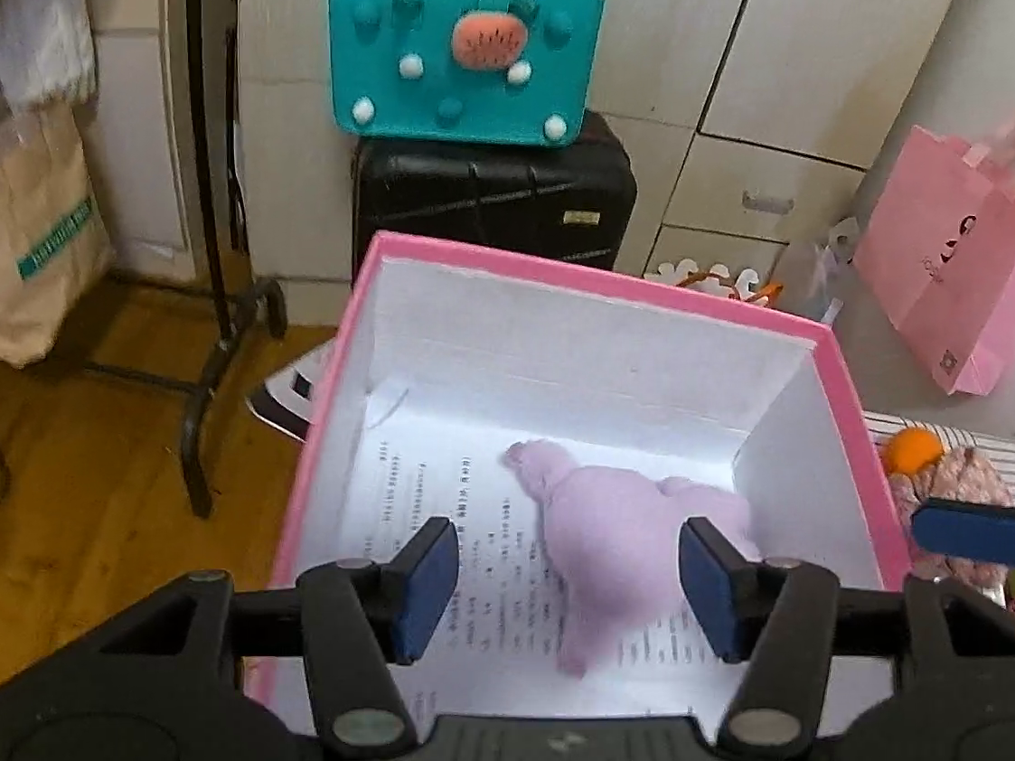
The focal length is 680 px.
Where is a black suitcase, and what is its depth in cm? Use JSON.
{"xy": [489, 192], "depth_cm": 78.6}
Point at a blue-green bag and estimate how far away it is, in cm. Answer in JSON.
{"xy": [462, 52], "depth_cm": 65.4}
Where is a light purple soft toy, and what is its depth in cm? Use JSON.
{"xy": [626, 530], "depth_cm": 29.0}
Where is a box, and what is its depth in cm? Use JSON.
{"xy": [851, 439], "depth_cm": 26.3}
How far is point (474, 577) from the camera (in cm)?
28.7
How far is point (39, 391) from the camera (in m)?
0.982
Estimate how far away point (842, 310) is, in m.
1.119
